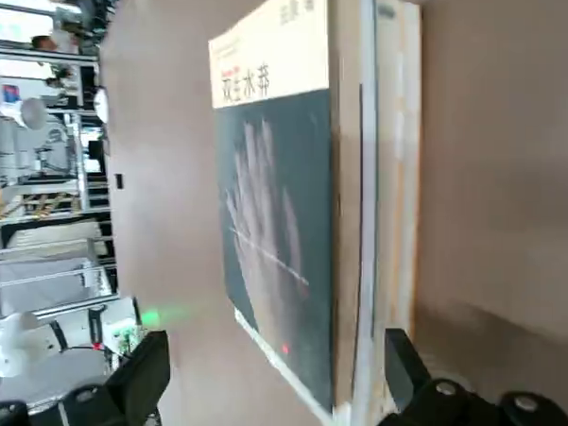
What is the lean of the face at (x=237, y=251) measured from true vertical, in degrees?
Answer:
around 86°
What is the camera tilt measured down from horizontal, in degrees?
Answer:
around 29°
